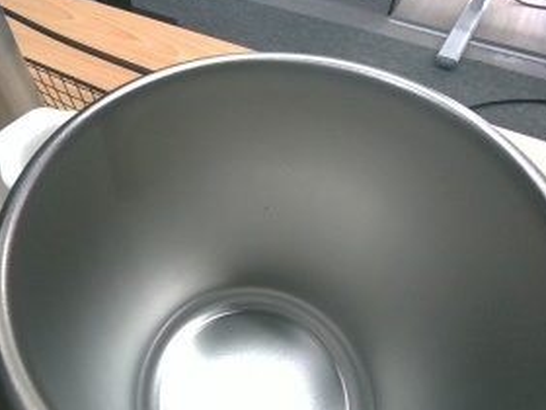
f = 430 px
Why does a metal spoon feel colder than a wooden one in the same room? Metal conducts heat away from your hand faster than wood does.
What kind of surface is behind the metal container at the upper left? A light wooden surface
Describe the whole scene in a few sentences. The view looks down into a large, empty, round metal container with a shiny inner surface and a recessed circular base. White parts stick out beyond its rim on either side. Behind it are a light wooden surface, some dark mesh and a grey floor.
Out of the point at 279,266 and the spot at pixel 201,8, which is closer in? point at 279,266
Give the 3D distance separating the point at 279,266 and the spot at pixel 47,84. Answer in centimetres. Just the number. 34.6
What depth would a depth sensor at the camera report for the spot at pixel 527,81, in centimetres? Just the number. 147.1
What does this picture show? It shows the inside of an empty, round metal container seen from above, with a wooden surface and grey floor behind it.
